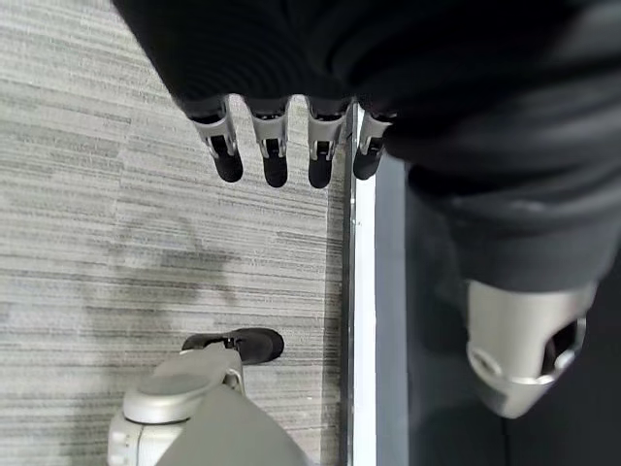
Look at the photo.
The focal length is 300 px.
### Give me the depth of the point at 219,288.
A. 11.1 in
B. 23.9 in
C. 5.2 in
B. 23.9 in

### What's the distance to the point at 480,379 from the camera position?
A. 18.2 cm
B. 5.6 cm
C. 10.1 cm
C. 10.1 cm

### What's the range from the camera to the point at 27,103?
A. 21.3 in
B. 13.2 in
A. 21.3 in

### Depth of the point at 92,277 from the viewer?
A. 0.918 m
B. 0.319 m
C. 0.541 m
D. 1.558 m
C. 0.541 m

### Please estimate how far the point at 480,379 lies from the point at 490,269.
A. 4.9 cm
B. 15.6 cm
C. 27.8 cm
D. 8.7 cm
A. 4.9 cm

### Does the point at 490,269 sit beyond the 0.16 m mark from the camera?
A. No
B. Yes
A. No

